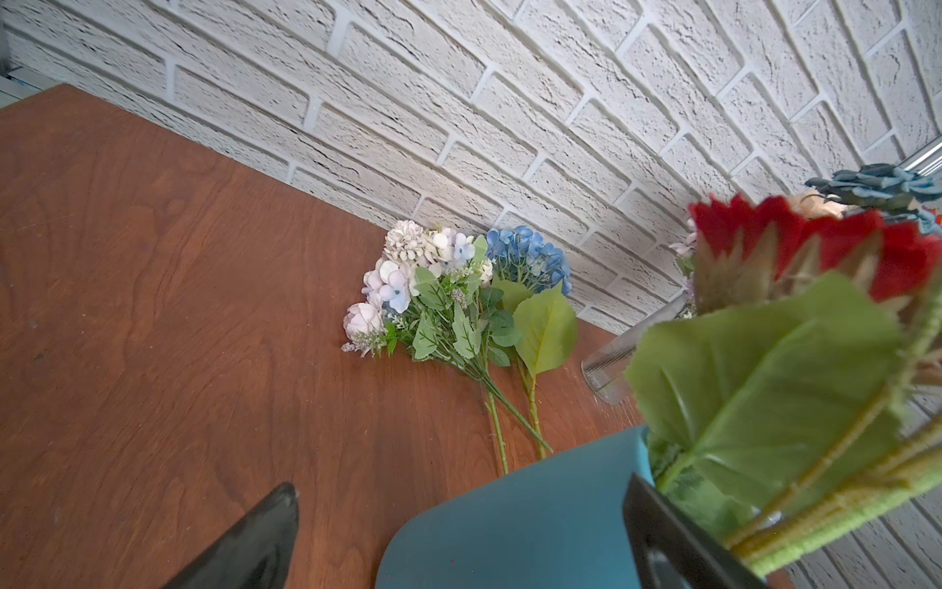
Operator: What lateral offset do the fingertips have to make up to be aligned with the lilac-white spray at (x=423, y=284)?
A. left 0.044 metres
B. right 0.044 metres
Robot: A.
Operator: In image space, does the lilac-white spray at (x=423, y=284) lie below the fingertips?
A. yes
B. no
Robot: B.
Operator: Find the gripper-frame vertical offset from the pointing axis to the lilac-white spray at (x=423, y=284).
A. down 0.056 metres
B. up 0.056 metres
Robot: A.
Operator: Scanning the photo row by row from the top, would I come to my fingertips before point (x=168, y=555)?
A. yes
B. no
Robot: A.
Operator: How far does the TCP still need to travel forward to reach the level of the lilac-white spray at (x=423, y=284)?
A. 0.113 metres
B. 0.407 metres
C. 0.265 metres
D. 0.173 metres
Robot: C.
